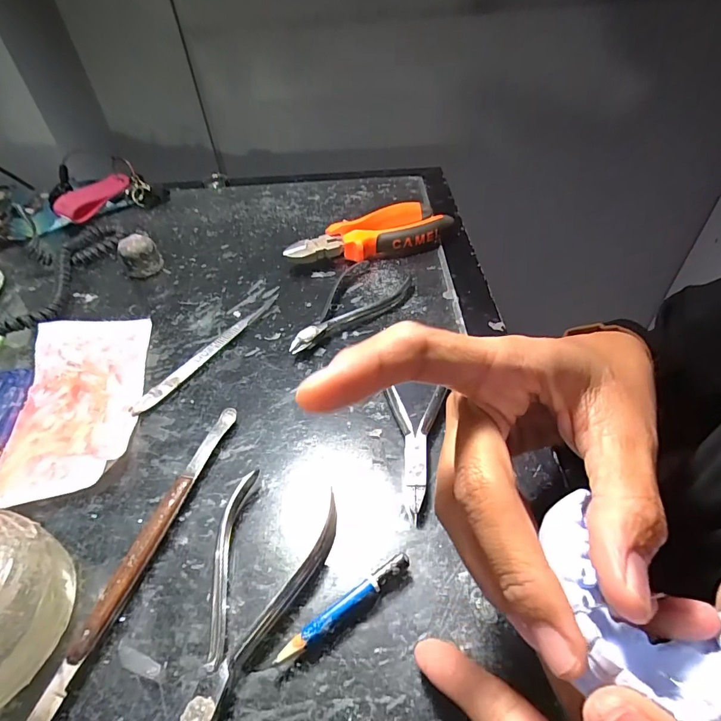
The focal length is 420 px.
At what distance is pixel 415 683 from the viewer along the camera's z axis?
166mm

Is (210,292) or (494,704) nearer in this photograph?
(494,704)

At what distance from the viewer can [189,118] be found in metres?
0.669

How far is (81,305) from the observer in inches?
14.08

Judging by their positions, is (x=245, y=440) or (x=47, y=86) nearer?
(x=245, y=440)

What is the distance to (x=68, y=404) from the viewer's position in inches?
10.82

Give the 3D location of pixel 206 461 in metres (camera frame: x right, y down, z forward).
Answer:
(-0.088, 0.057, 0.239)

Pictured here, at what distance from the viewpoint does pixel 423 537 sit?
0.675 ft

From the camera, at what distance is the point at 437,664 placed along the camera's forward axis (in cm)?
15.4

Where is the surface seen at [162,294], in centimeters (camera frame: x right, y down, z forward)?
(-17.2, -5.8, 36.5)

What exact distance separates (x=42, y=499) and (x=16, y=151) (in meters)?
0.559

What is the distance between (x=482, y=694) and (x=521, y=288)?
3.344 ft

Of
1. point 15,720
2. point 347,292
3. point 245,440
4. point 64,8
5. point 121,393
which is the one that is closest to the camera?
point 15,720

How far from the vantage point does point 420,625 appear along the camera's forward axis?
0.180 meters

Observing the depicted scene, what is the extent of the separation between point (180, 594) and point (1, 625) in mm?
64

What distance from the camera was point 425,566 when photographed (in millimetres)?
197

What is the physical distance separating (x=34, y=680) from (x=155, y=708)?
0.054 metres

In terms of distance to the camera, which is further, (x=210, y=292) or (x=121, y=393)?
(x=210, y=292)

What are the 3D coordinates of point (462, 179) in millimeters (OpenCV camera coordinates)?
(208, -369, 853)

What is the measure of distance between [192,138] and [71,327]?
1.703 feet

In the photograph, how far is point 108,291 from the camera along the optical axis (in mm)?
372

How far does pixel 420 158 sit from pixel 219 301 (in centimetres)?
56.1

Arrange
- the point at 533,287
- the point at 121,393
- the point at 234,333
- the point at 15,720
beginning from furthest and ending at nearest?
the point at 533,287 → the point at 234,333 → the point at 121,393 → the point at 15,720
